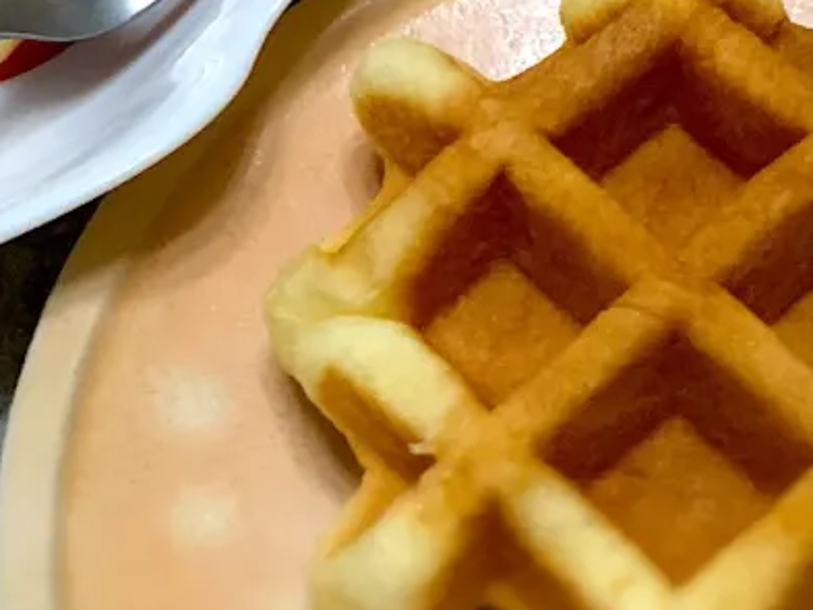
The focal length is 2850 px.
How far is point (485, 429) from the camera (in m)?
0.28
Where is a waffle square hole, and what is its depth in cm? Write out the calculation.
Location: (677, 455)
Endpoints: (551, 433), (799, 478)
Span in the image = √((799 - 551)² + (478 - 433)²) = 252 px
Physical span ≈ 2.5 cm
Distance = focal length × physical span / span in the image = 2850 × 2.5 / 252 = 28.3 cm
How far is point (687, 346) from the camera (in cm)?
28.2
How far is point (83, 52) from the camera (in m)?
0.32
